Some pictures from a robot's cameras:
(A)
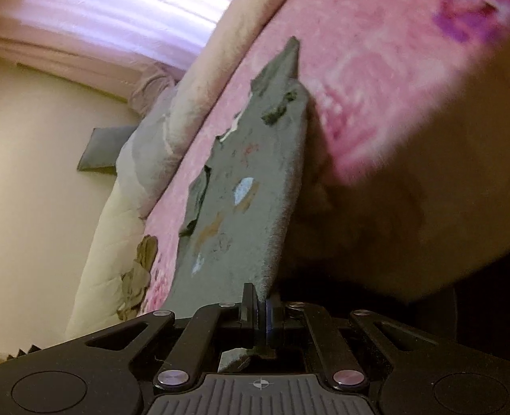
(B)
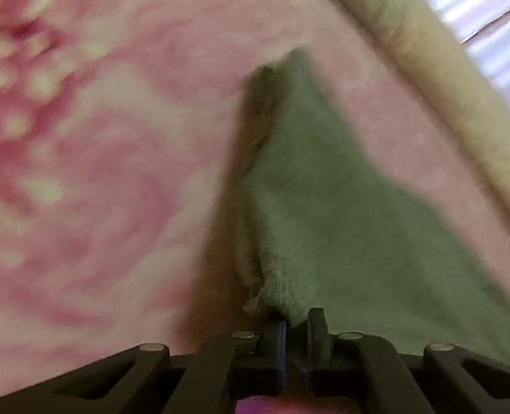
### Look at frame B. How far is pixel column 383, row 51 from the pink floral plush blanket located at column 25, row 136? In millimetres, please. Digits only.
621

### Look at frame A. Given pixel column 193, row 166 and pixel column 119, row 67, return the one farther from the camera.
pixel column 119, row 67

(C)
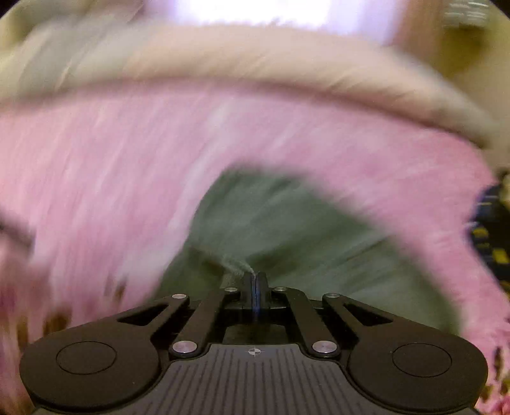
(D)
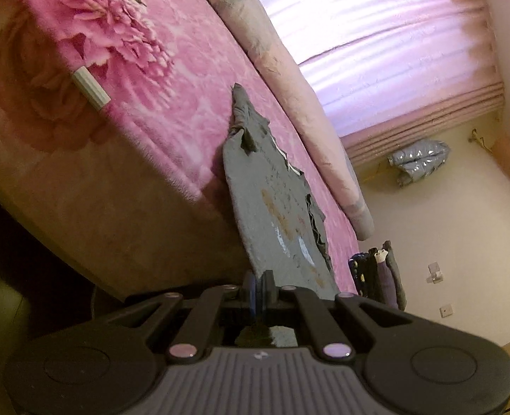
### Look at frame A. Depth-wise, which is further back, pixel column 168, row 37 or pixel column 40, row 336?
pixel column 168, row 37

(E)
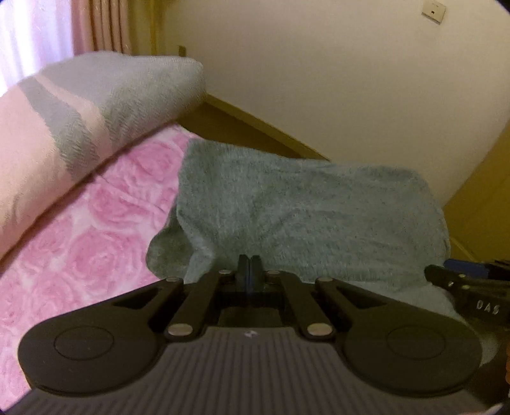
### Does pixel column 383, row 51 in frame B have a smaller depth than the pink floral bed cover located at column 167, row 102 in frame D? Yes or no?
no

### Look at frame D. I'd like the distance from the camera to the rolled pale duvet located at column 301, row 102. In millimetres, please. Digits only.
937

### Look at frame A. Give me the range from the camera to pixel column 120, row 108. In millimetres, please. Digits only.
2010

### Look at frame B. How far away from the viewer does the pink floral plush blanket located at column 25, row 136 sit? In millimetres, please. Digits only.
148

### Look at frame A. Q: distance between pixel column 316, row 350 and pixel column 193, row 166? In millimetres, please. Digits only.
926

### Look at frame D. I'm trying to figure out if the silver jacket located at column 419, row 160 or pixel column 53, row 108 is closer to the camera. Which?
pixel column 53, row 108

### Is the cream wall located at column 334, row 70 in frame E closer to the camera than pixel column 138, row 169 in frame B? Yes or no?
no

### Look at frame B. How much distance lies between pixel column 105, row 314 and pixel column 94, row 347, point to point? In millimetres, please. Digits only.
13

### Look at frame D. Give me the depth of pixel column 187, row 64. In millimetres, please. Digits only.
367

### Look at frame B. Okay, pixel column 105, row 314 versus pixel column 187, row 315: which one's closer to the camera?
pixel column 105, row 314

